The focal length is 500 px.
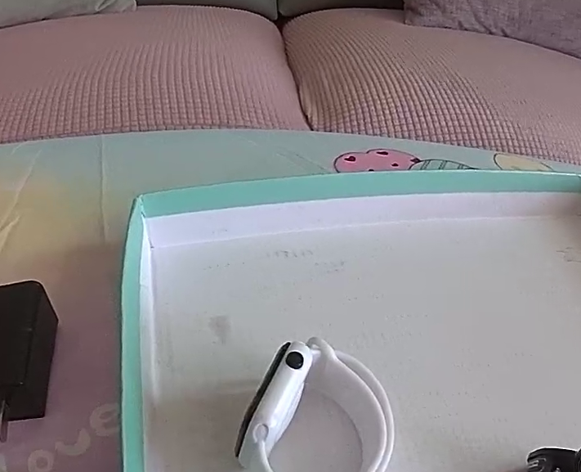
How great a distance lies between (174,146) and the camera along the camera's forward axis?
13.26 inches

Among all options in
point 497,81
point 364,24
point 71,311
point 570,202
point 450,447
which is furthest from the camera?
point 364,24

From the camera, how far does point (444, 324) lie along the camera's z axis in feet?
0.706

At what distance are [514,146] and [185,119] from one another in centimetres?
30.1

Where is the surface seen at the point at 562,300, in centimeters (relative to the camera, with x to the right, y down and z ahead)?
(14.4, 2.5, 23.5)

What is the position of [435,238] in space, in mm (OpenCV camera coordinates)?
(78, -1, 263)

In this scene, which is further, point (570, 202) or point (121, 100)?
point (121, 100)

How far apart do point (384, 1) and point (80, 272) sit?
0.791m

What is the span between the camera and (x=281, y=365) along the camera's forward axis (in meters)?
0.150

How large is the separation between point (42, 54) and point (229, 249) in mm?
460

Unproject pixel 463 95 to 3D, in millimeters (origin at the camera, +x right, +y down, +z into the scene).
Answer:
(177, -145, 474)

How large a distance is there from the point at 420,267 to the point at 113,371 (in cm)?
15.2

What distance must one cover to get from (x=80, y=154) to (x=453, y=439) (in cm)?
28.6

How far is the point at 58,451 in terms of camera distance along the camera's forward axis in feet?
0.509

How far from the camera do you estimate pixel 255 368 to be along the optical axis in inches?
7.46

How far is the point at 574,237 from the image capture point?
280 mm

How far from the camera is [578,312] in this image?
0.230 m

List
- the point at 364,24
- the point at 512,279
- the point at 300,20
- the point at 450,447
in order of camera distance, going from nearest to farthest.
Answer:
1. the point at 450,447
2. the point at 512,279
3. the point at 364,24
4. the point at 300,20

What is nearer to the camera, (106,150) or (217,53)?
(106,150)

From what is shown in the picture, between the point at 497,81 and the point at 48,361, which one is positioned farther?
the point at 497,81

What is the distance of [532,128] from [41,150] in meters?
0.437

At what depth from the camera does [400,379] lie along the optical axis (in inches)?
7.48

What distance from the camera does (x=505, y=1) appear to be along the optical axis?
2.338 ft
